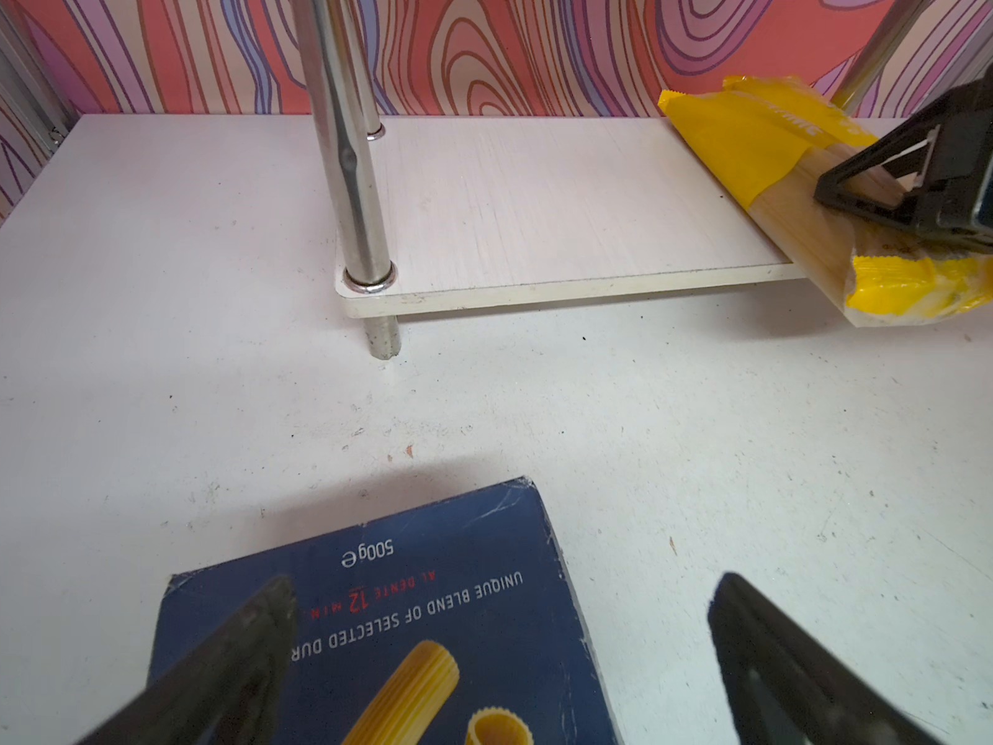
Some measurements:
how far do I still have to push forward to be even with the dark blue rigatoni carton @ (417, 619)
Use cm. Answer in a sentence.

To be level with the dark blue rigatoni carton @ (417, 619), the gripper must still advance 3.3cm.

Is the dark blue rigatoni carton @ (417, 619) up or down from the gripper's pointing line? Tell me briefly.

Shift down.

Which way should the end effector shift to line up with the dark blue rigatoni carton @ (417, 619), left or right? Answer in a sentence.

From the hand's current position, the dark blue rigatoni carton @ (417, 619) is to the left.

